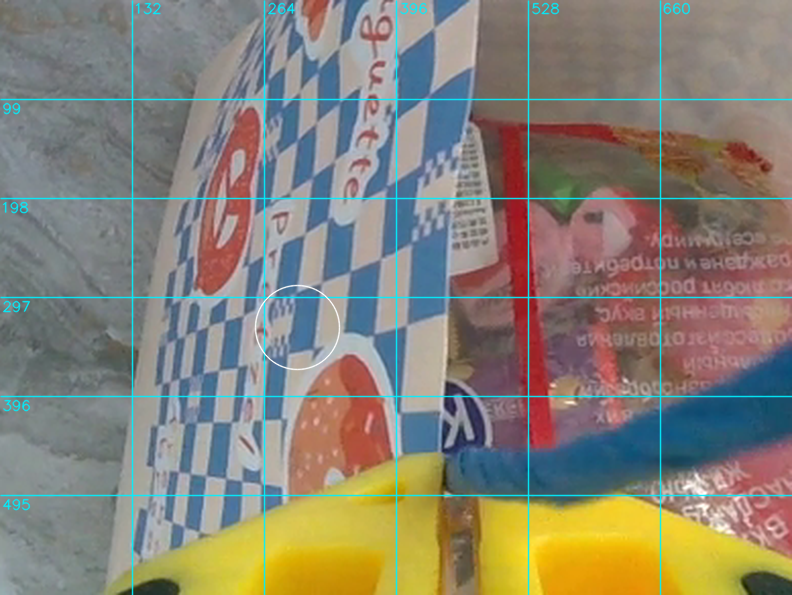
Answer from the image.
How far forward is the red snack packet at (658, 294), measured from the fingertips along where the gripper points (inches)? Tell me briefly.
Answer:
Approximately 5.4 inches.
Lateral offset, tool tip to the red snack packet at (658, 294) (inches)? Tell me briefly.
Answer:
Roughly 2.4 inches right for the red snack packet at (658, 294).
